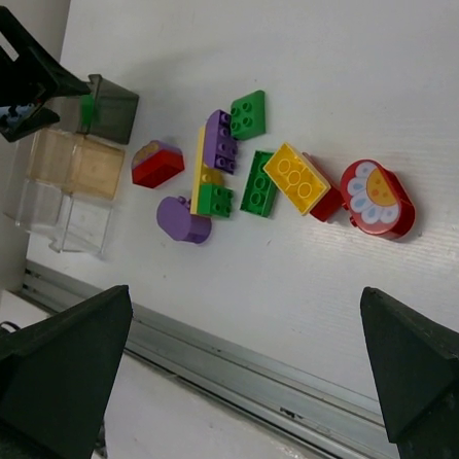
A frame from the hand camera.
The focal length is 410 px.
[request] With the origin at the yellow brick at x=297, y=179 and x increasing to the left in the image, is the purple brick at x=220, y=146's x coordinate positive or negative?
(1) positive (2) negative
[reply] 1
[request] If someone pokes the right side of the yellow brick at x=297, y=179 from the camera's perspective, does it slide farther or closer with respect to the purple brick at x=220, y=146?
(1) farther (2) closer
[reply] 2
